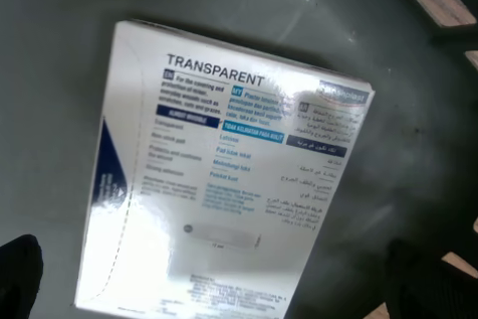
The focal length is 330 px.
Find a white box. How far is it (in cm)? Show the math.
Location: (232, 122)
Edges: (97, 162), (327, 206)
Span in pixels = sqrt((327 - 97)^2 + (206 - 162)^2) = 234 px
Physical span: about 8.2 cm
Depth = focal length * physical span / span in pixels = 330 * 8.2 / 234 = 11.6 cm
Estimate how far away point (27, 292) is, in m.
0.089
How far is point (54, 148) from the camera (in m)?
0.128
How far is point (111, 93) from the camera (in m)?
0.103
